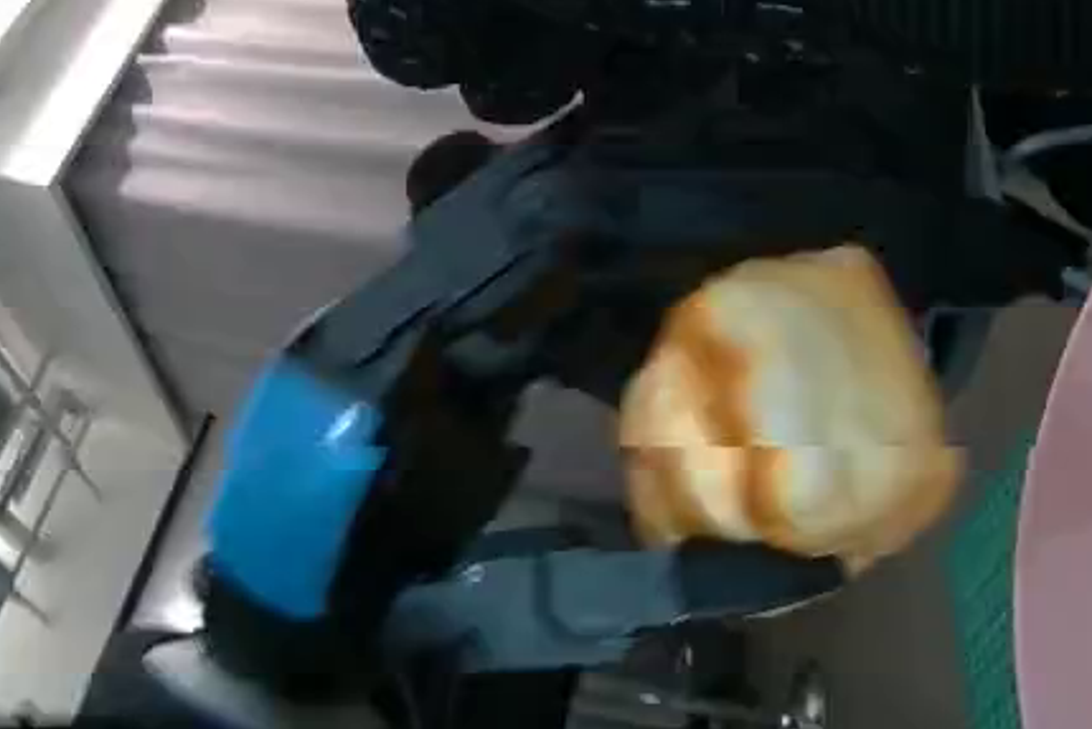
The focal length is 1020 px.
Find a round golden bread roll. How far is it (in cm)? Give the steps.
Location: (780, 410)
Edges: (760, 259), (805, 555)
Size in the image = √((805 - 760)² + (555 - 259)²) = 299 px
Actual size ≈ 4.6 cm
Distance from the camera = focal length · actual size / size in the image = 1020 · 4.6 / 299 = 15.7 cm
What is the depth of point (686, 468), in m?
0.158
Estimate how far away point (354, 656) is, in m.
0.191
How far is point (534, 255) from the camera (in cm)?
17.3
